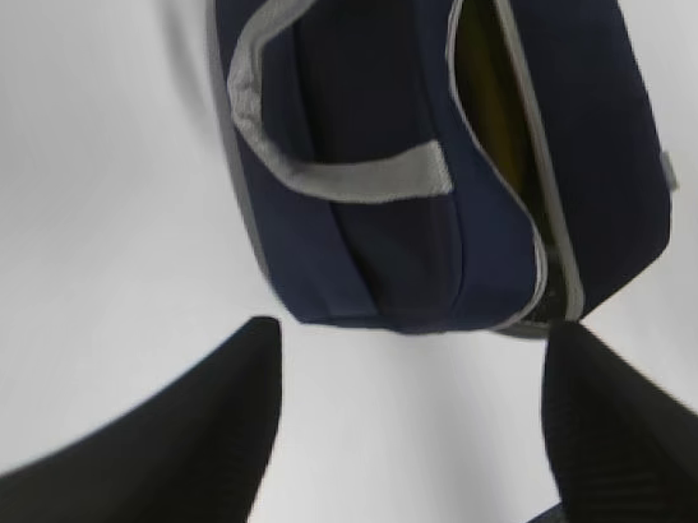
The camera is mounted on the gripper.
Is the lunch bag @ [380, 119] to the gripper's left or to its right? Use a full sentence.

Compared with the jaws, the lunch bag @ [380, 119] is off to the left.

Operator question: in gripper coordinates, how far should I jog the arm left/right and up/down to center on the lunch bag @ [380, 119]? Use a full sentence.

The in-plane displacement from the gripper axis to the lunch bag @ [380, 119] amounts to 1.3 centimetres left and 2.1 centimetres up.

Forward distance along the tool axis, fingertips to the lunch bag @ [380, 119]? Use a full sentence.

Along the gripper's pointing direction, the lunch bag @ [380, 119] lies ahead of the fingertips by 13.2 centimetres.

